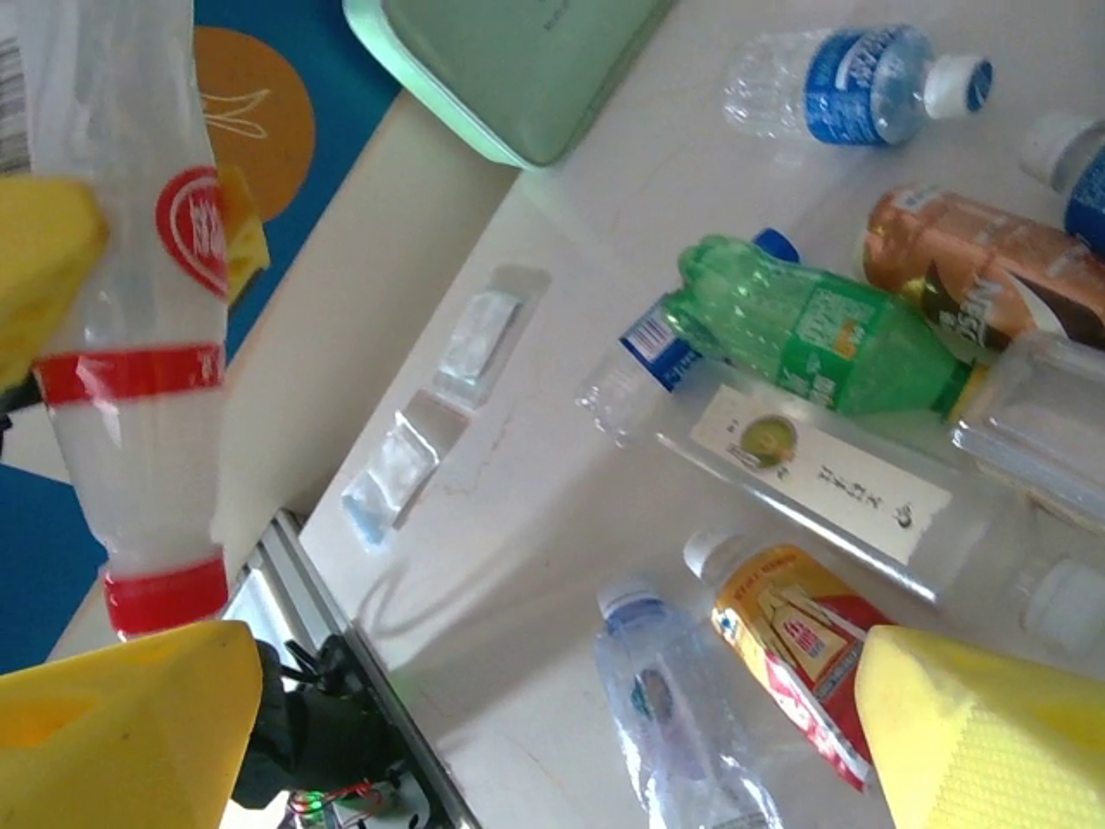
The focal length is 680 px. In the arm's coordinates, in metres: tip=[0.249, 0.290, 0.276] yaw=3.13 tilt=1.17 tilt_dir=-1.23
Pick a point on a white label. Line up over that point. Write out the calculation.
White label: at (829, 475)
Spot straight below the gripper: (973, 786)
Gap right in the picture ~ -0.010 m
Gap up in the picture ~ 0.116 m
Picture right, in the arm's axes = (cos(yaw), sin(yaw)) = (cos(3.13), sin(3.13)) = (-1.000, 0.012)
Picture up, in the arm's axes = (-sin(yaw), cos(yaw)) = (-0.012, -1.000)
Move = gap right * picture right + gap up * picture up = -0.010 * (-1.000, 0.012) + 0.116 * (-0.012, -1.000) = (0.009, -0.116) m
Target = tip + move = (0.249, 0.290) + (0.009, -0.116) = (0.258, 0.174) m
Length of the move = sqrt(0.009**2 + (-0.116)**2) = 0.116 m
Lined up before the move (within 0.02 m)? 0.116 >= 0.02, so no
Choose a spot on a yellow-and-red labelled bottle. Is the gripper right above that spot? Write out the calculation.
Yellow-and-red labelled bottle: at (786, 631)
Spot straight below the gripper: (973, 786)
Gap right in the picture ~ -0.042 m
Gap up in the picture ~ 0.055 m
Picture right, in the arm's axes = (cos(yaw), sin(yaw)) = (cos(3.13), sin(3.13)) = (-1.000, 0.012)
Picture up, in the arm's axes = (-sin(yaw), cos(yaw)) = (-0.012, -1.000)
Move = gap right * picture right + gap up * picture up = -0.042 * (-1.000, 0.012) + 0.055 * (-0.012, -1.000) = (0.041, -0.056) m
Target = tip + move = (0.249, 0.290) + (0.041, -0.056) = (0.290, 0.234) m
Length of the move = sqrt(0.041**2 + (-0.056)**2) = 0.069 m
Lined up (within 0.02 m)? 0.069 >= 0.02, so no
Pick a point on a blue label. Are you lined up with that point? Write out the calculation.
Blue label: at (660, 348)
Spot straight below the gripper: (973, 786)
Gap right in the picture ~ -0.089 m
Gap up in the picture ~ 0.226 m
Picture right, in the arm's axes = (cos(yaw), sin(yaw)) = (cos(3.13), sin(3.13)) = (-1.000, 0.012)
Picture up, in the arm's axes = (-sin(yaw), cos(yaw)) = (-0.012, -1.000)
Move = gap right * picture right + gap up * picture up = -0.089 * (-1.000, 0.012) + 0.226 * (-0.012, -1.000) = (0.086, -0.227) m
Target = tip + move = (0.249, 0.290) + (0.086, -0.227) = (0.335, 0.063) m
Length of the move = sqrt(0.086**2 + (-0.227)**2) = 0.243 m
Lined up (within 0.02 m)? 0.243 >= 0.02, so no
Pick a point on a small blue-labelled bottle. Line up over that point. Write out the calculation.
Small blue-labelled bottle: at (855, 83)
Spot straight below the gripper: (973, 786)
Gap right in the picture ~ 0.054 m (measured parallel to the ground, though from here the point appears left of the landing spot)
Gap up in the picture ~ 0.341 m
Picture right, in the arm's axes = (cos(yaw), sin(yaw)) = (cos(3.13), sin(3.13)) = (-1.000, 0.012)
Picture up, in the arm's axes = (-sin(yaw), cos(yaw)) = (-0.012, -1.000)
Move = gap right * picture right + gap up * picture up = 0.054 * (-1.000, 0.012) + 0.341 * (-0.012, -1.000) = (-0.058, -0.340) m
Target = tip + move = (0.249, 0.290) + (-0.058, -0.340) = (0.191, -0.050) m
Length of the move = sqrt((-0.058)**2 + (-0.340)**2) = 0.345 m
Lined up before the move (within 0.02 m)? 0.345 >= 0.02, so no
